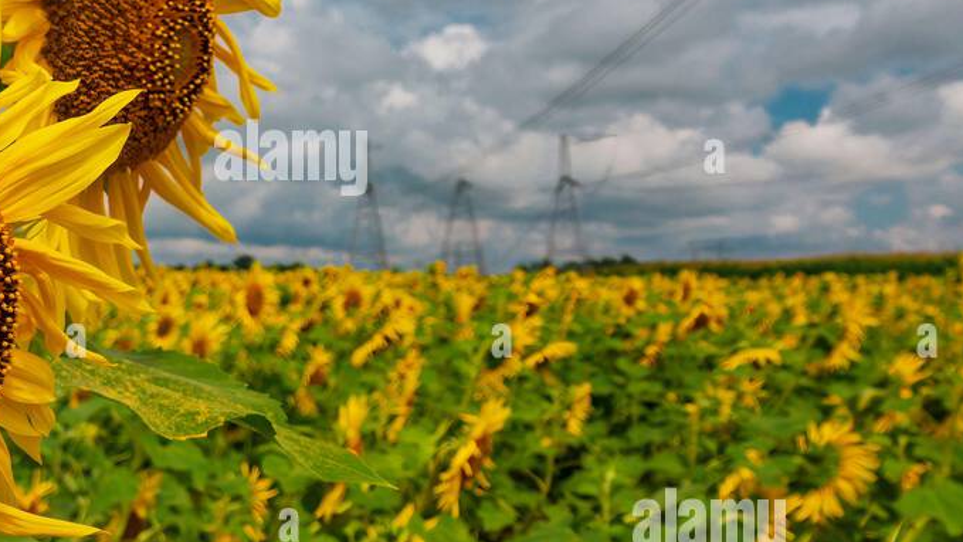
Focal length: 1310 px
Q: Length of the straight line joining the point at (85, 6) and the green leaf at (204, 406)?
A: Approx. 10.6 inches.
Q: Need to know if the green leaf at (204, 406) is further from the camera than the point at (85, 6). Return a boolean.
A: False
